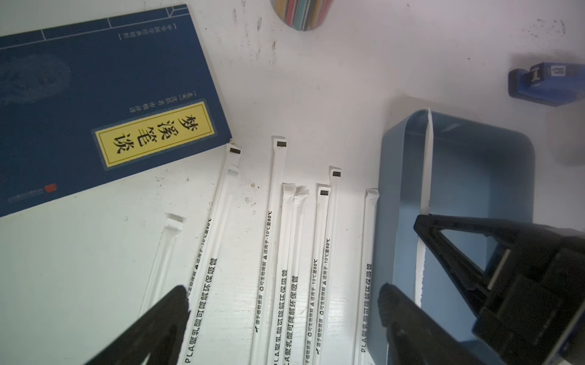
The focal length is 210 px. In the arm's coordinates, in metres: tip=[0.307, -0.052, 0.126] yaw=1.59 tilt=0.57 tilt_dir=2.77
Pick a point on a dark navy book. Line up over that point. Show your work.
Dark navy book: pixel (94, 104)
Spot straight below the gripper: (262, 239)
Error right in the image: about -0.142 m
Error up in the image: about 0.116 m
Image right, in the arm's axes = (cos(yaw), sin(yaw)) = (cos(1.59), sin(1.59)) = (-0.019, 1.000)
Image up, in the arm's axes = (-sin(yaw), cos(yaw)) = (-1.000, -0.019)
Move = error right * image right + error up * image up = -0.142 * (-0.019, 1.000) + 0.116 * (-1.000, -0.019) = (-0.113, -0.144) m
Goal = tip + move = (0.307, -0.052) + (-0.113, -0.144) = (0.194, -0.196) m
Distance to move = sqrt((-0.113)^2 + (-0.144)^2) = 0.183 m
Lined up already (within 0.02 m)? 0.183 >= 0.02, so no
